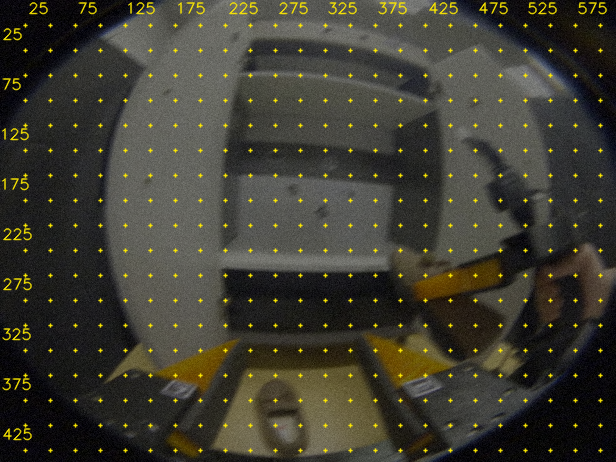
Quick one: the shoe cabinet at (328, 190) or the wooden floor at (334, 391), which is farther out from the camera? shoe cabinet
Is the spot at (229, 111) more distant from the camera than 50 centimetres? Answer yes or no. no
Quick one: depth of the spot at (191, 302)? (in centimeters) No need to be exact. 25
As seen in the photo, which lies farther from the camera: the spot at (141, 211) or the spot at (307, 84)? spot at (307, 84)
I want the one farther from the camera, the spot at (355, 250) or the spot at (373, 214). spot at (373, 214)
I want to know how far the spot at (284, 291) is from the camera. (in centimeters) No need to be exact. 69
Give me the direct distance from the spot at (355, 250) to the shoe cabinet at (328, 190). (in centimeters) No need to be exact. 25
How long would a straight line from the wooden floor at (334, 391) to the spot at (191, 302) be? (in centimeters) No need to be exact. 41
